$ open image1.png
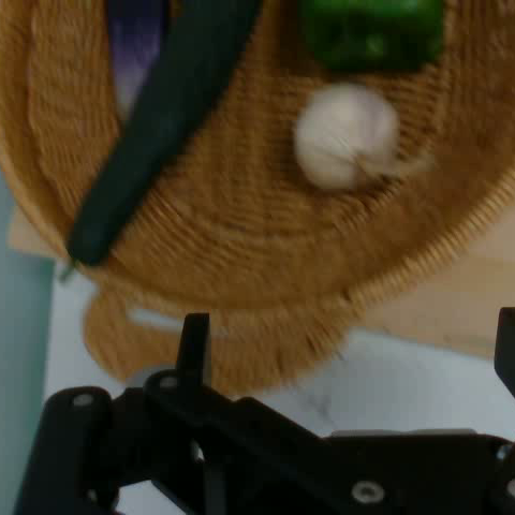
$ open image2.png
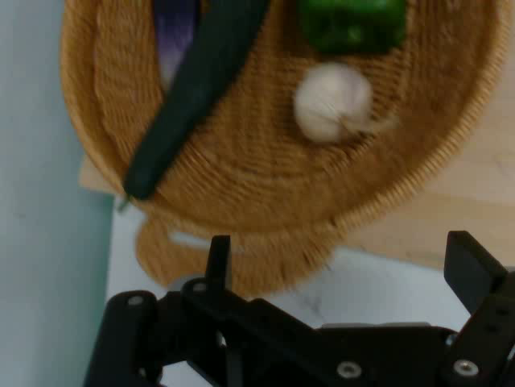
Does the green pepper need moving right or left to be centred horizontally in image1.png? Left
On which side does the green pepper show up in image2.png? Right
